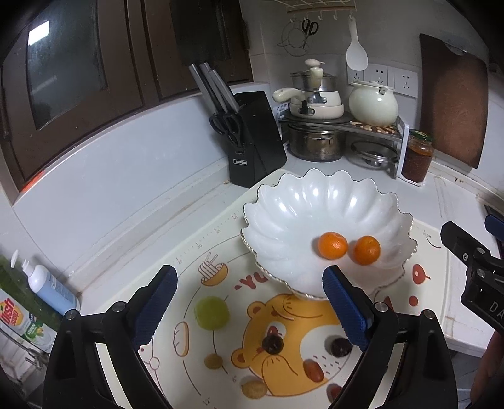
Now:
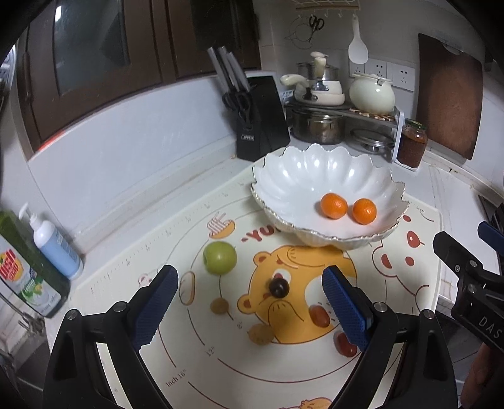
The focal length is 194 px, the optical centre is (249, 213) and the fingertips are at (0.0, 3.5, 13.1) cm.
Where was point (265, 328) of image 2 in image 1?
[259, 383]
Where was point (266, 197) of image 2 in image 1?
[260, 238]
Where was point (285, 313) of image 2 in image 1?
[279, 367]
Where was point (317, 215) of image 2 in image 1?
[314, 255]
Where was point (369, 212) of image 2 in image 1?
[372, 253]
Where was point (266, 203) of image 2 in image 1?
[258, 251]
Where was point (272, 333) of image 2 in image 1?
[265, 386]
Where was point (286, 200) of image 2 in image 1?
[282, 239]
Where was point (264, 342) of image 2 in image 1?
[258, 396]
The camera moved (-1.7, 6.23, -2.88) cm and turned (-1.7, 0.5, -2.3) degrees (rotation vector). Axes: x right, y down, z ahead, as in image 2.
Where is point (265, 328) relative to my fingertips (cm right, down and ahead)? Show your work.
In image 1: (259, 383)
Lens distortion: too large to triangulate
Depth by eye: about 20.1 cm
Right of the camera: about 1.9 cm
Down from the camera: about 13.7 cm
From the fingertips = (right, down, depth) - fingertips = (1.9, 13.7, 20.1) - (0.0, 3.5, 13.1) = (1.9, 10.2, 7.0) cm
Would closing now pinch that exact spot? no
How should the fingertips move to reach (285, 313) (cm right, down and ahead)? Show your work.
In image 1: (279, 367)
Lens distortion: too large to triangulate
Depth by eye: about 21.7 cm
Right of the camera: about 4.4 cm
Down from the camera: about 12.4 cm
From the fingertips = (right, down, depth) - fingertips = (4.4, 12.4, 21.7) - (0.0, 3.5, 13.1) = (4.4, 8.9, 8.6) cm
Would closing now pinch that exact spot? no
